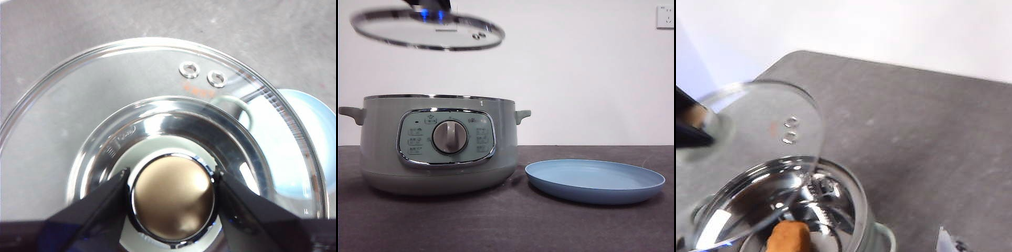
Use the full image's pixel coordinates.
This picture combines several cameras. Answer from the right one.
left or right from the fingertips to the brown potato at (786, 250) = left
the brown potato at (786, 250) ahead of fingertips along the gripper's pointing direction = 29 centimeters
